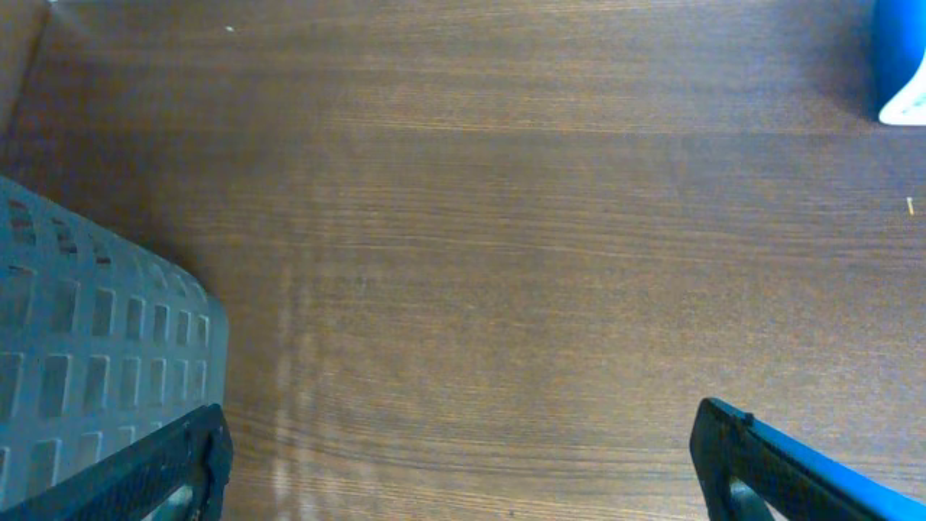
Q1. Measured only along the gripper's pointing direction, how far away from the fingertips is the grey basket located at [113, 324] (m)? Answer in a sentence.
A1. Counting only the direction the gripper points, the grey basket located at [113, 324] is ahead of the jaw tips by 0.134m.

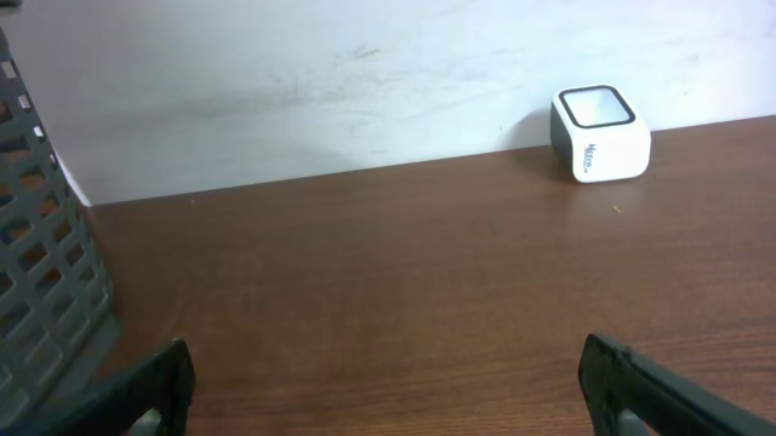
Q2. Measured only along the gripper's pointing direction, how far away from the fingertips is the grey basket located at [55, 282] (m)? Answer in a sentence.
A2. Counting only the direction the gripper points, the grey basket located at [55, 282] is ahead of the jaw tips by 0.173m.

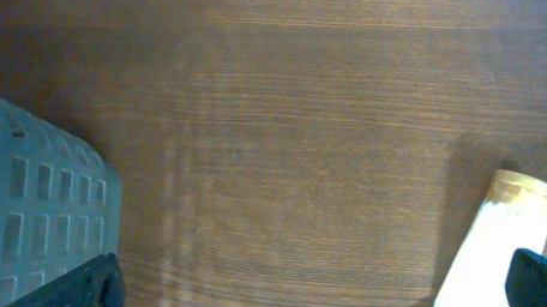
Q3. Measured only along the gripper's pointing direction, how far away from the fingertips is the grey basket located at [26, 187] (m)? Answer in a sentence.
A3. Counting only the direction the gripper points, the grey basket located at [26, 187] is ahead of the jaw tips by 0.134m.

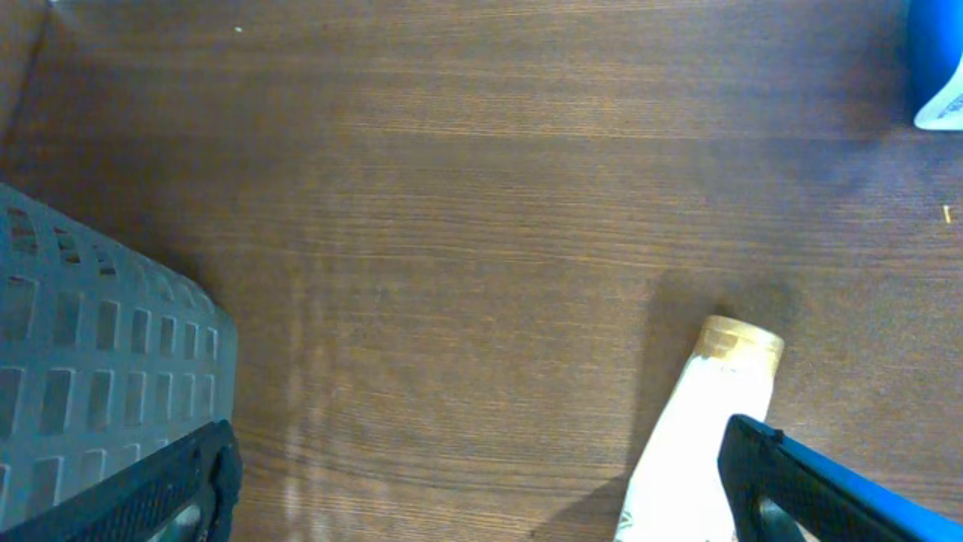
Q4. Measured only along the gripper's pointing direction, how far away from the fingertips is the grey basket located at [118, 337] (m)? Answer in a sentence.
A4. Counting only the direction the gripper points, the grey basket located at [118, 337] is ahead of the jaw tips by 0.134m.

